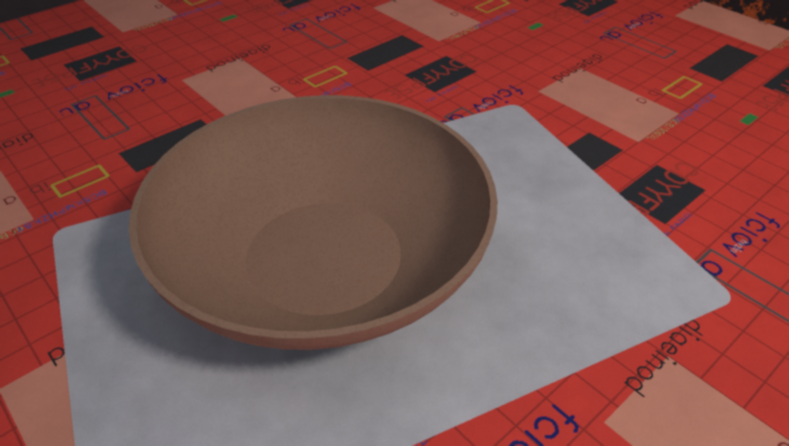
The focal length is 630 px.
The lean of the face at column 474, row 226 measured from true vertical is 36 deg.
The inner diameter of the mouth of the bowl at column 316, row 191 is 24 centimeters.
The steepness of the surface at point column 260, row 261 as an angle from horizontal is 0 deg.
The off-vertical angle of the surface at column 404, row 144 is 38 deg.
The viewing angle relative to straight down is 47 deg.
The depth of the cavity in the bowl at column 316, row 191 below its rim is 6 centimeters.
